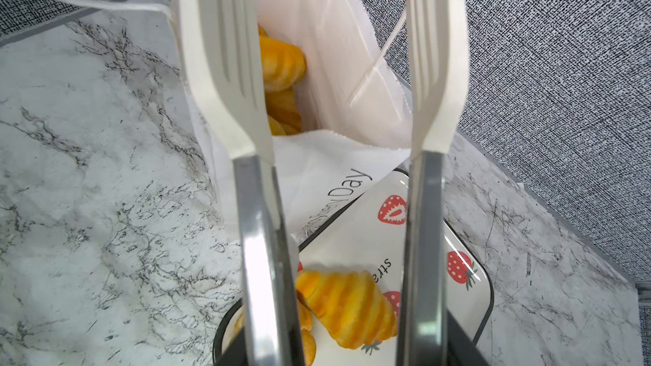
Give me the side offset to the croissant seen at (345, 300), measured from the fingertips. Use a full sentence.

The lateral offset of the croissant seen at (345, 300) from the gripper fingertips is 1.8 cm to the left.

Distance from the jaw tips to the croissant seen at (345, 300) along the approach axis? Use a full sentence.

The fingertips would draw even with the croissant seen at (345, 300) after a forward move of 14.9 cm.

